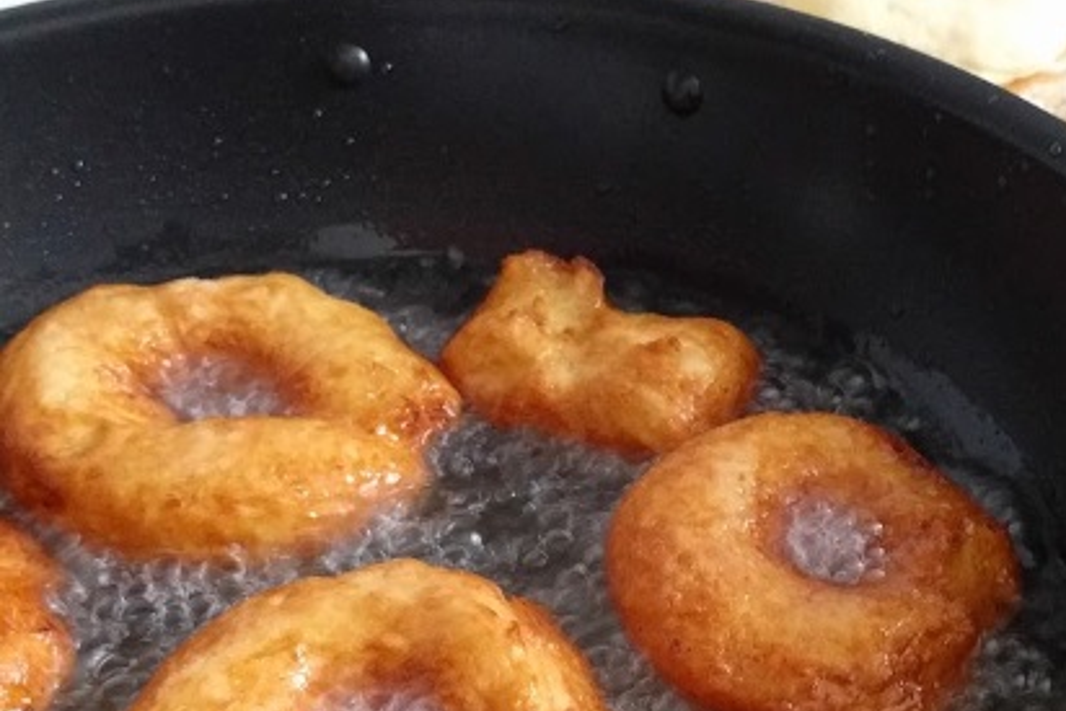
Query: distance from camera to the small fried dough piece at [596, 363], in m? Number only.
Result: 0.651
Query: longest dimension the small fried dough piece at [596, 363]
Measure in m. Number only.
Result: 0.065
